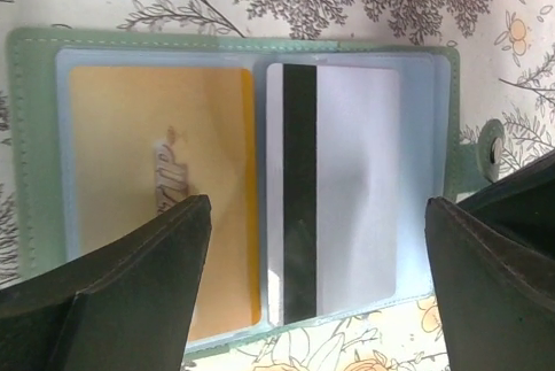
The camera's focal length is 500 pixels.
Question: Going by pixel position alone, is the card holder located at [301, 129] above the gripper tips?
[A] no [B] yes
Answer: [B]

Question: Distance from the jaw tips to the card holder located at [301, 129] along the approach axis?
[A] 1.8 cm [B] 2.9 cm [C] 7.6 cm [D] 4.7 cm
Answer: [B]

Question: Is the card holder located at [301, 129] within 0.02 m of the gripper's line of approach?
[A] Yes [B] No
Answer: [A]

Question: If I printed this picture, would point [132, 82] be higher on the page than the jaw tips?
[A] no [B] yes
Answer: [B]

